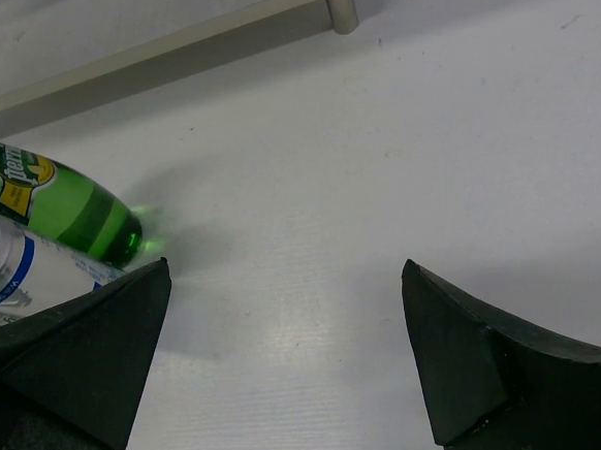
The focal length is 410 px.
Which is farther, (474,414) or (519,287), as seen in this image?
(519,287)

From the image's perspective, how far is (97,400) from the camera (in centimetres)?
9.7

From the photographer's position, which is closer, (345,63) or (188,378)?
(188,378)

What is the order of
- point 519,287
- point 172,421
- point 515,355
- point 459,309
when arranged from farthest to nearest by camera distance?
point 172,421
point 519,287
point 459,309
point 515,355

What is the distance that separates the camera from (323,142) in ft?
1.129

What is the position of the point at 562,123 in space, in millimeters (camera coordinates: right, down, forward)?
(188, -73, 289)

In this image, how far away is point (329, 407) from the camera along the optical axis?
0.259 m

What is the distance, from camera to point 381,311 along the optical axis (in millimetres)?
274

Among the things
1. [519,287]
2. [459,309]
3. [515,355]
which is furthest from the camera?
[519,287]

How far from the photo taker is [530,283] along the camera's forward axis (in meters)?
0.253

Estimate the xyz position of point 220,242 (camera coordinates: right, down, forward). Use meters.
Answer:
(-0.066, 0.014, 0.335)

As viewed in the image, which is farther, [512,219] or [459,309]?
[512,219]

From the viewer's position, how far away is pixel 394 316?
10.64 inches

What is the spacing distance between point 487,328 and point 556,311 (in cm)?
19.6

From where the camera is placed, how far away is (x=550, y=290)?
0.814 feet

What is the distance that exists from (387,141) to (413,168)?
0.109ft

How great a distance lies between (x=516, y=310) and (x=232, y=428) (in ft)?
0.655

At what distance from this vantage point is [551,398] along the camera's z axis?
61 millimetres

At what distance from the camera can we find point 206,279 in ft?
1.064

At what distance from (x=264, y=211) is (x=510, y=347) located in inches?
10.63

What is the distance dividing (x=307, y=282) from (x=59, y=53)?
349 mm

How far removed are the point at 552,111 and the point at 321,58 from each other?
0.665ft

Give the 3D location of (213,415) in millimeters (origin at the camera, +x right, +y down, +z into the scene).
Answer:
(-60, 132, 279)
